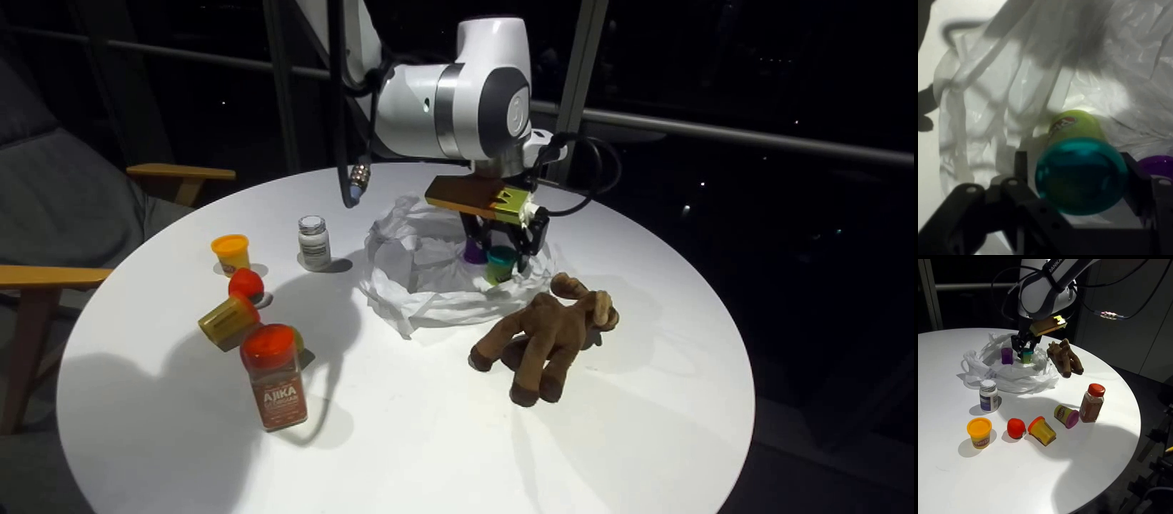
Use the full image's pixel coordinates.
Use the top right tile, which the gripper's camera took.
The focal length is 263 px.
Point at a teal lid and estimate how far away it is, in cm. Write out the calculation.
Location: (1080, 179)
Opposite edges: (1035, 176), (1127, 176)
Size in pixels = 1127 − 1035 = 92 px
Real size ≈ 4.8 cm
Distance = focal length × real size ÷ size in pixels = 263 × 4.8 ÷ 92 = 13.7 cm
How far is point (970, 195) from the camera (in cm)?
11.1
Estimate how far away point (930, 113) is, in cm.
20.0
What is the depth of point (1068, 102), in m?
0.177
